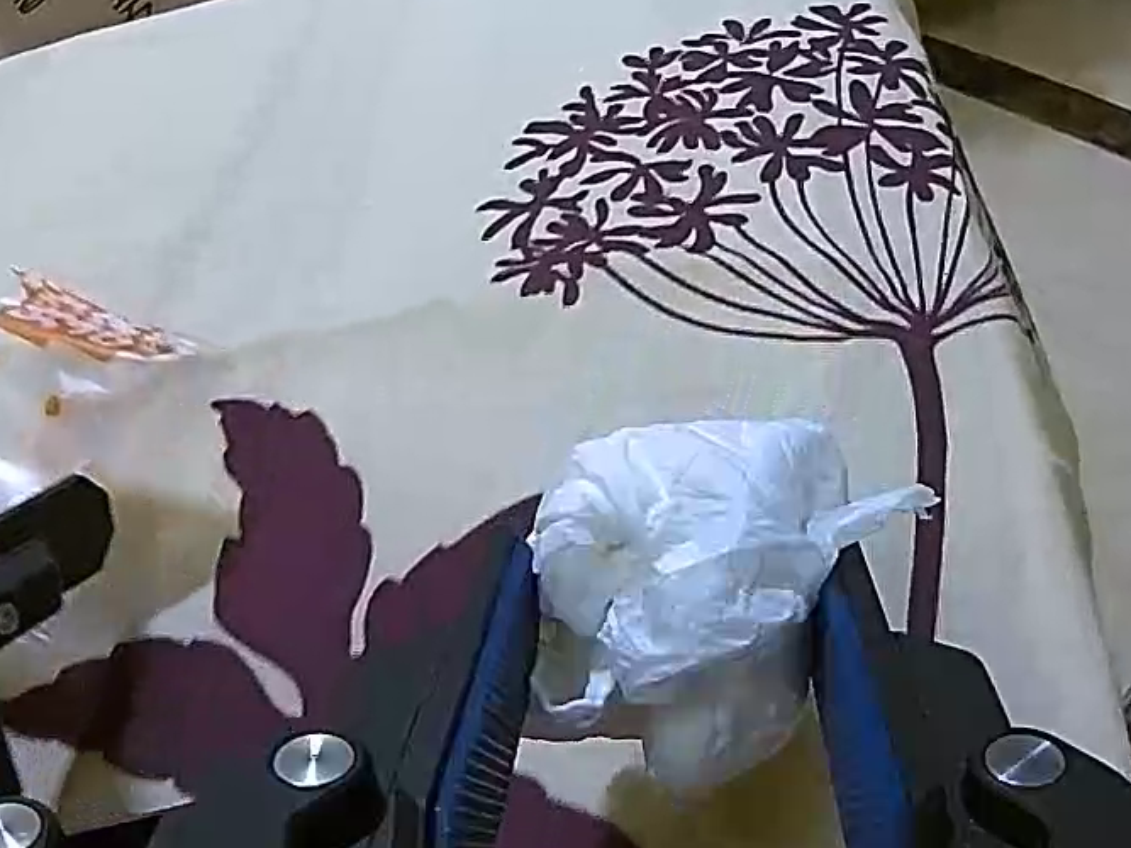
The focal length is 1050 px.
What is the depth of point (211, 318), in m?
0.228
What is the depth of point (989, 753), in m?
0.077
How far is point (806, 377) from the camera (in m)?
0.187
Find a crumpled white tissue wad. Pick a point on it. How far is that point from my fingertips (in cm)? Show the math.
Where the fingertips would meet: at (684, 595), depth ≈ 12.9 cm
Crumpled white tissue wad: at (699, 569), depth ≈ 10.7 cm
Ahead = object depth - fingertip depth = 10.7 - 12.9 = -2.2 cm
Right of the fingertips ≈ 0.1 cm
Down from the fingertips ≈ -0.9 cm
Total distance = √(ahead² + right² + down²) = √((-2.2)² + 0.1² + (-0.9)²) = 2.4 cm
